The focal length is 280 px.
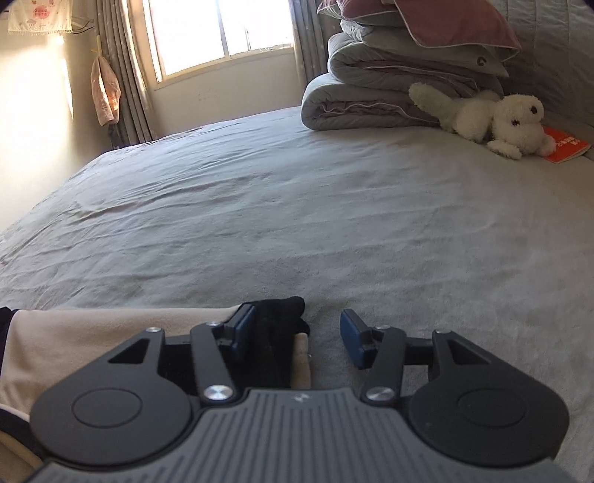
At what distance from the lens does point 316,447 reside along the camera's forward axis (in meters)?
0.041

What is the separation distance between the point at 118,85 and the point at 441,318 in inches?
112.16

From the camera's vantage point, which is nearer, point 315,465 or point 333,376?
point 315,465

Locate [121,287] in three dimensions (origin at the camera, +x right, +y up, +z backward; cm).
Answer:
(-18.5, -4.2, -24.2)

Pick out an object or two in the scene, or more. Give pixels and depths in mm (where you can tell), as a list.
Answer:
- beige garment (92,342)
- bed (297,208): 322 mm

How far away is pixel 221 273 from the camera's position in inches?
9.34

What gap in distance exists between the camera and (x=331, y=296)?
19.1 cm

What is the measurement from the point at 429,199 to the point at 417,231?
73 mm

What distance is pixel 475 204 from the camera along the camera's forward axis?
26.6cm

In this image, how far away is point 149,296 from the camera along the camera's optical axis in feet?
0.735

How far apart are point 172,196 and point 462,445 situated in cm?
49.7

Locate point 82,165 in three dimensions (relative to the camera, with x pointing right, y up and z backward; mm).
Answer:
(-1919, 717, -1798)

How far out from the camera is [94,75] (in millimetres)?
1595

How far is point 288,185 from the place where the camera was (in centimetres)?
38.5

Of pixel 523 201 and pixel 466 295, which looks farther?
pixel 523 201

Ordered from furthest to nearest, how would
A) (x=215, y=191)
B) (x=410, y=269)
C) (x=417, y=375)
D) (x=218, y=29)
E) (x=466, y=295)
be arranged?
(x=218, y=29)
(x=215, y=191)
(x=410, y=269)
(x=466, y=295)
(x=417, y=375)

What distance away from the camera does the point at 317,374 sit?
12.8cm

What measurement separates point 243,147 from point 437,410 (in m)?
0.703
